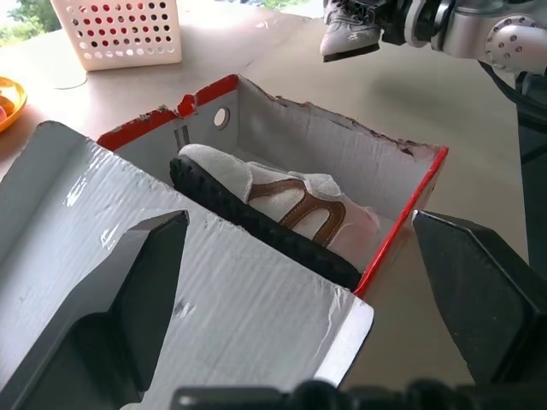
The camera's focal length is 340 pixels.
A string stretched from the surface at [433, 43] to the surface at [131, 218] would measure 32.8 cm.
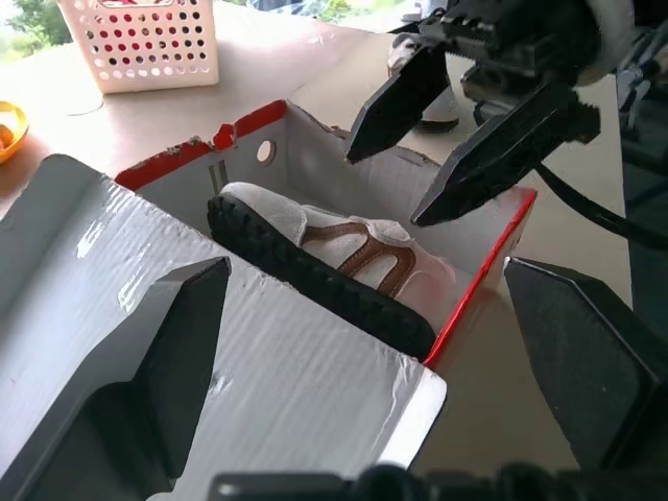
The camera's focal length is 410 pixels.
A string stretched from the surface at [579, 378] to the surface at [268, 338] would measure 9.2 cm.
